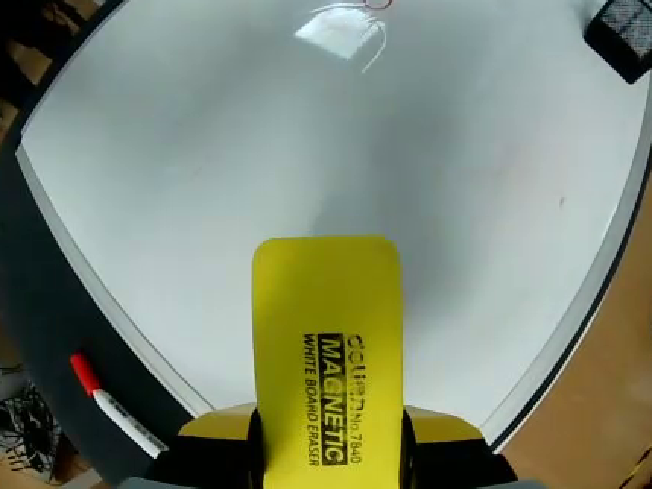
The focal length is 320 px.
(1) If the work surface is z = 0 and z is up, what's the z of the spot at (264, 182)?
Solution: 0.000 m
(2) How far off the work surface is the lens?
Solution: 0.191 m
